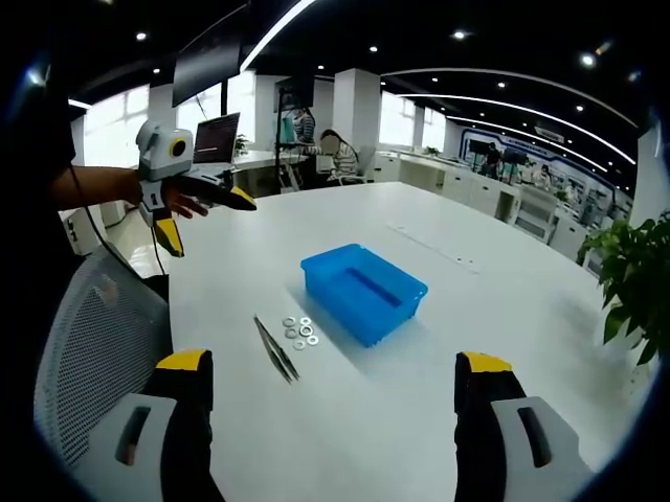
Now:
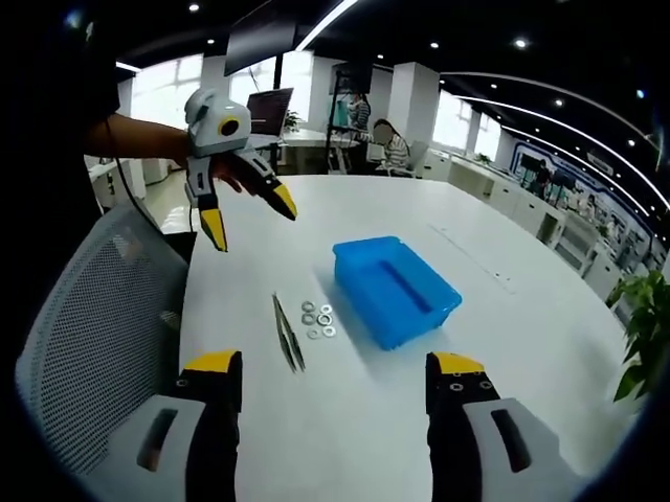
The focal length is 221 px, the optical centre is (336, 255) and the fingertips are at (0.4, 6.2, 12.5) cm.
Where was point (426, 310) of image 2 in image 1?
[397, 304]
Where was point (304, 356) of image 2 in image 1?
[296, 367]
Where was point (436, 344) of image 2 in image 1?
[412, 334]
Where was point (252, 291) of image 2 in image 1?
[233, 317]
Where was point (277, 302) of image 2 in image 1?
[260, 323]
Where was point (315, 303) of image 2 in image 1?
[294, 318]
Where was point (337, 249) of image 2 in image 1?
[305, 264]
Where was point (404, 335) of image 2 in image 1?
[382, 330]
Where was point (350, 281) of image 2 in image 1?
[322, 292]
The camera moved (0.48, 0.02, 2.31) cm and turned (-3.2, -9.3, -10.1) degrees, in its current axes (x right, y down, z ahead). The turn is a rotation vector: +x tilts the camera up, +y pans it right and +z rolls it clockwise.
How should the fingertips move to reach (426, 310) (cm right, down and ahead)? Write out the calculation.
Match in image 1: (397, 304)
Lens distortion: small
Without the rotation = (397, 304) rotated by (3.2, 9.3, 10.1) degrees = (427, 307)
Parallax in y = 307 − 310 = -3 px, too small to triangulate
Depth by eye ≈ 30.2 cm
Right of the camera ≈ 13.3 cm
Down from the camera ≈ 8.2 cm
From the fingertips = (right, down, depth) − fingertips = (13.3, 8.2, 30.2) − (0.4, 6.2, 12.5) = (12.9, 2.0, 17.7) cm
Between the fingers? no
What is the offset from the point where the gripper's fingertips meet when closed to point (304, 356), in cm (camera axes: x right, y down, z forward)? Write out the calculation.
Match in image 1: (296, 367)
Lens distortion: too large to triangulate
Depth by eye ≈ 22.7 cm
Right of the camera ≈ -3.6 cm
Down from the camera ≈ 11.4 cm
From the fingertips = (right, down, depth) − fingertips = (-3.6, 11.4, 22.7) − (0.4, 6.2, 12.5) = (-4.0, 5.2, 10.2) cm
Between the fingers? no
